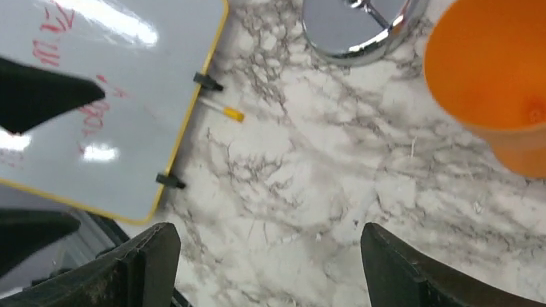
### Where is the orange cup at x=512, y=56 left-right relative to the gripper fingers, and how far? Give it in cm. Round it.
15cm to the right.

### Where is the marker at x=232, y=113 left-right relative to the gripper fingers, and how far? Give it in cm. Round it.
6cm to the left.

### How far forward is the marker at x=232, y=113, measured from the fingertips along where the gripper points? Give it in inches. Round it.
13in.

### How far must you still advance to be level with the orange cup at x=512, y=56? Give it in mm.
128mm.

